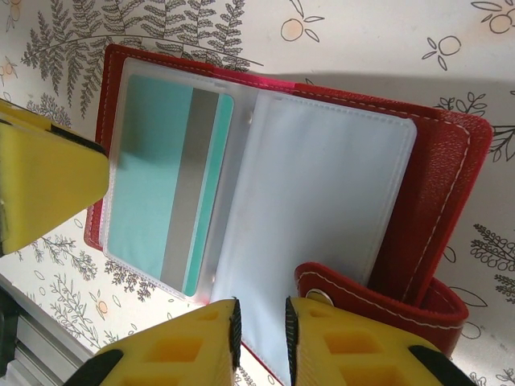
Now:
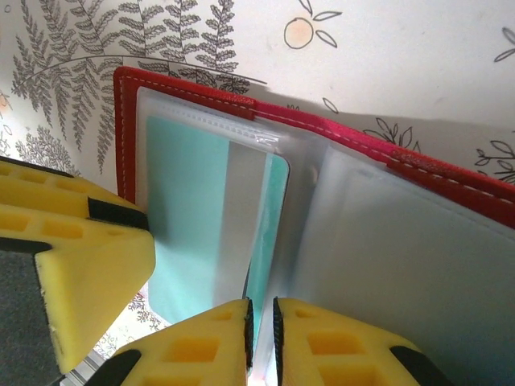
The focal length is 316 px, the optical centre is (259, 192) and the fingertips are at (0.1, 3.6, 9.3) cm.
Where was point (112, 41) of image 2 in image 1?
[134, 23]
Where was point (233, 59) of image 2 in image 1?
[239, 45]
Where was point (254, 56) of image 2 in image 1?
[256, 44]
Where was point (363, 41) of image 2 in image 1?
[337, 39]
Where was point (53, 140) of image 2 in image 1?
[56, 107]
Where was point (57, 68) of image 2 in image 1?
[75, 43]
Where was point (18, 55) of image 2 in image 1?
[37, 29]
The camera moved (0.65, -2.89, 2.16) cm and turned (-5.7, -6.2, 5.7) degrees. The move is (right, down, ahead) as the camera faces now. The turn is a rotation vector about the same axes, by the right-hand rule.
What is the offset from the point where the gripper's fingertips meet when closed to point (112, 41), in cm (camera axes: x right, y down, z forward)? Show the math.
In image 1: (134, 23)
Lens distortion: small
Corrected for the turn = (134, 23) rotated by (5.7, 6.2, -5.7) degrees = (148, 0)
Parallax in y = 0 - 41 = -41 px
Pixels from centre = 0 - 192 = -192 px
Depth = (focal length * move down - pixels from centre * move ahead) / parallax = (316 * (-2.89) - (-192) * 2.16) / (-41) = (-913.24 - (-414.72)) / (-41) = -498.52 / (-41) = 12.2 cm
Right of the camera = (x - centre x) * depth / focal length = (112 - 259) * 12.2 / 316 = -5.7 cm
Down from the camera = (y - centre y) * depth / focal length = (41 - 192) * 12.2 / 316 = -5.8 cm
Offset = (right, down, depth) - fingertips = (-5.7, -5.8, 12.2) - (0.1, 3.6, 9.3) = (-5.8, -9.4, 2.9) cm
Between the fingers? no
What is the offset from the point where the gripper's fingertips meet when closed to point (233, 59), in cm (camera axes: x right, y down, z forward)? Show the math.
In image 1: (239, 45)
Lens distortion: small
Corrected for the turn = (239, 45) rotated by (5.7, 6.2, -5.7) degrees = (256, 7)
Parallax in y = 7 - 59 = -52 px
Pixels from centre = 7 - 192 = -185 px
Depth = (focal length * move down - pixels from centre * move ahead) / parallax = (316 * (-2.89) - (-185) * 2.16) / (-52) = (-913.24 - (-399.6)) / (-52) = -513.64 / (-52) = 9.9 cm
Right of the camera = (x - centre x) * depth / focal length = (233 - 259) * 9.9 / 316 = -0.8 cm
Down from the camera = (y - centre y) * depth / focal length = (59 - 192) * 9.9 / 316 = -4.2 cm
Offset = (right, down, depth) - fingertips = (-0.8, -4.2, 9.9) - (0.1, 3.6, 9.3) = (-0.9, -7.8, 0.6) cm
Between the fingers? no
